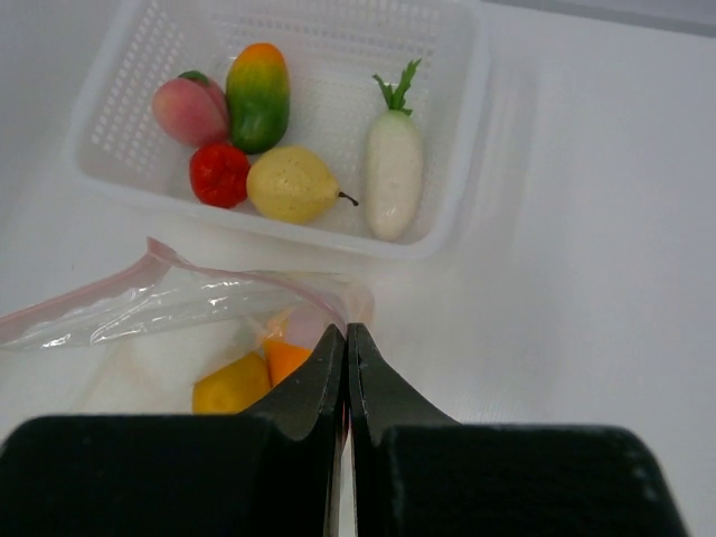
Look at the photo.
Camera distance of pixel (x=427, y=192) in millimeters? A rough figure will do. Answer in a sentence.
=> The distance between the camera and pixel (x=427, y=192) comes out to 416 millimeters.
How far back is pixel (x=38, y=132) relative to pixel (x=658, y=346), as seen by the camera in millimeters? A rough figure will do. Answer in a sentence.
=> With pixel (x=658, y=346) set to zero depth, pixel (x=38, y=132) sits at 97 millimeters.
Please tell me the depth of pixel (x=286, y=235) as seen from the camera. Give it in millimeters. A rough figure will do. Tell me briefly.
=> The distance between the lens and pixel (x=286, y=235) is 354 millimeters.
How do pixel (x=316, y=241) and pixel (x=426, y=96) compare, which is closer to the camera? Answer in a sentence.
=> Of pixel (x=426, y=96) and pixel (x=316, y=241), the one nearer the lens is pixel (x=316, y=241).
From this vantage point, how far off is pixel (x=246, y=198) in millimeters? A rough figure will do. Tell me briefly.
=> Pixel (x=246, y=198) appears at a camera distance of 461 millimeters.
